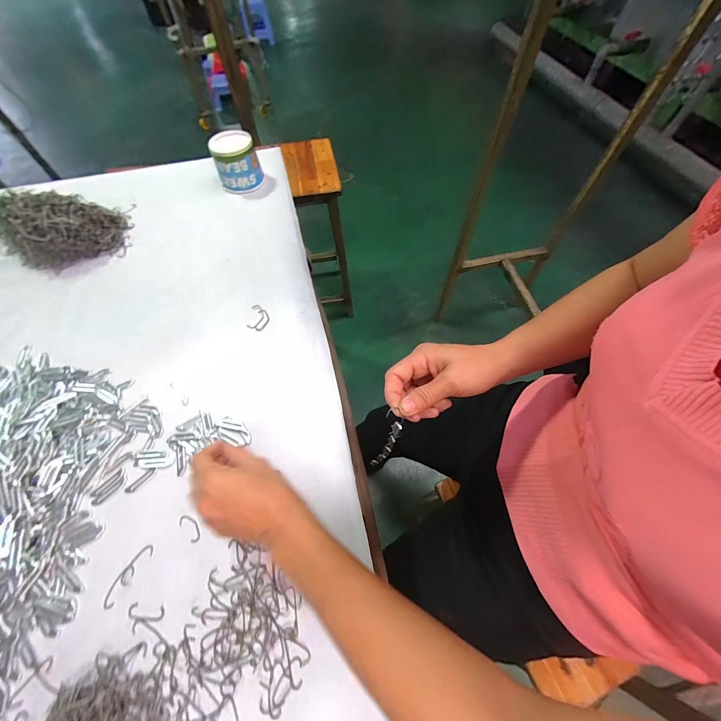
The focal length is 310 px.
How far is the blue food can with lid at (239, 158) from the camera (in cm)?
60.3
